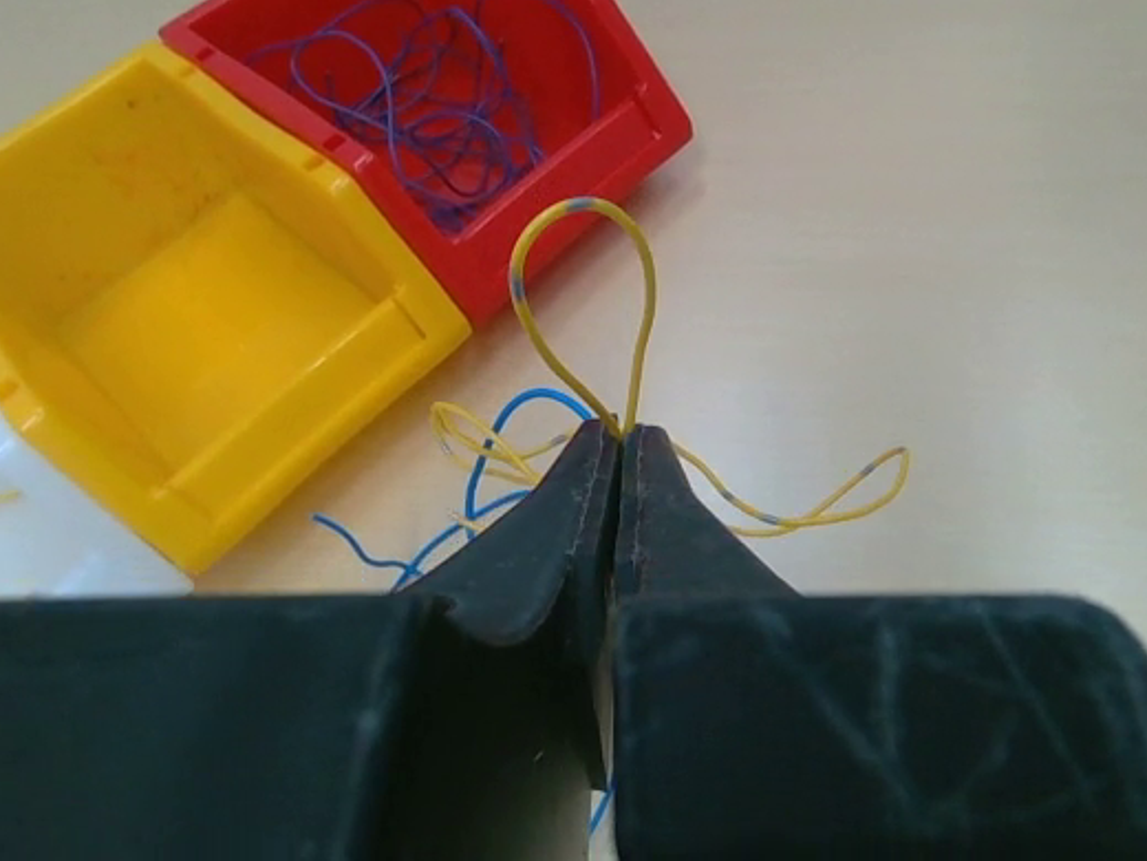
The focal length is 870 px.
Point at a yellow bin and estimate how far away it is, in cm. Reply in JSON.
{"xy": [184, 303], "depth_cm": 36.6}
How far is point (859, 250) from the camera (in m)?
0.339
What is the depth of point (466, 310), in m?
0.304
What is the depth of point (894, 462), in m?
0.289
